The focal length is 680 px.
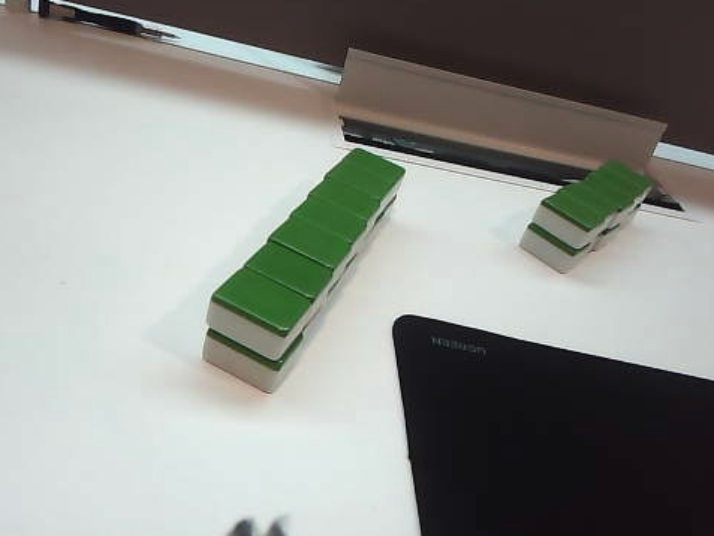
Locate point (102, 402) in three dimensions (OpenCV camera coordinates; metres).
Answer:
(-0.121, 0.064, 0.316)

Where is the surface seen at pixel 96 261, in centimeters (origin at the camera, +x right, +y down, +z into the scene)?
(-15.4, -0.4, 39.5)

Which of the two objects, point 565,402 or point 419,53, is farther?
point 419,53

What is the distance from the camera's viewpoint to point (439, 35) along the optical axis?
712 millimetres

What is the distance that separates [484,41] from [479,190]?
18.6cm

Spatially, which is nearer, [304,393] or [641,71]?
[304,393]

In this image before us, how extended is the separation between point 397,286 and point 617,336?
168 mm

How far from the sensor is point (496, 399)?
400 millimetres

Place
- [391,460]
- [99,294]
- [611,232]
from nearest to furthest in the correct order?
[391,460] < [99,294] < [611,232]

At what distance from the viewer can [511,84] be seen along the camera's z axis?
75.8 cm

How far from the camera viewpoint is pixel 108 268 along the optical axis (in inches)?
15.47

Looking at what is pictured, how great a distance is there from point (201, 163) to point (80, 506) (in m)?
0.309

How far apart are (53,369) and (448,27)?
1.773ft

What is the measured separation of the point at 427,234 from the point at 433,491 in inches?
9.89

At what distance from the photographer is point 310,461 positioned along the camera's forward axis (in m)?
0.326

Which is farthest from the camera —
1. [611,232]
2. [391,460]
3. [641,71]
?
[641,71]

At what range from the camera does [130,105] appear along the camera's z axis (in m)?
0.566

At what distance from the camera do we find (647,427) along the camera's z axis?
0.421m

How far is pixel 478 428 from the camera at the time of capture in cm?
37.5

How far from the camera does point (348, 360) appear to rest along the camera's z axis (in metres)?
0.393

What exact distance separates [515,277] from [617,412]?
0.137 meters

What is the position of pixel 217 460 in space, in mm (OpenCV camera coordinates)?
(-64, 89, 310)
